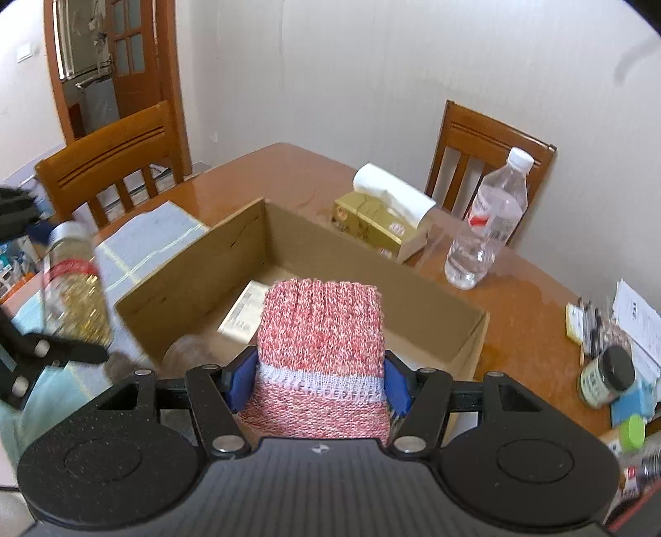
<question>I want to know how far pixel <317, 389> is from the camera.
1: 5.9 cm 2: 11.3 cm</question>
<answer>2</answer>
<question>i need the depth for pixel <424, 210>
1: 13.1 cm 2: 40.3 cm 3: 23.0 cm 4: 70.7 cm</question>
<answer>2</answer>
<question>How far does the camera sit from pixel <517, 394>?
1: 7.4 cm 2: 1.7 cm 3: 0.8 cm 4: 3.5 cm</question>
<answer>1</answer>
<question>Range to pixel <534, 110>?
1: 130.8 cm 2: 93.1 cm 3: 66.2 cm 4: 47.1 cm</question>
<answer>3</answer>
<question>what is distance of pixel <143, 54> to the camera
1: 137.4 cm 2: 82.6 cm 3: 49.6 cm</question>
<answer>1</answer>
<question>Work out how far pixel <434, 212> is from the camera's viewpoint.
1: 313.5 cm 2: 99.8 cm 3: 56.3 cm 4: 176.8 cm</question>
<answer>3</answer>
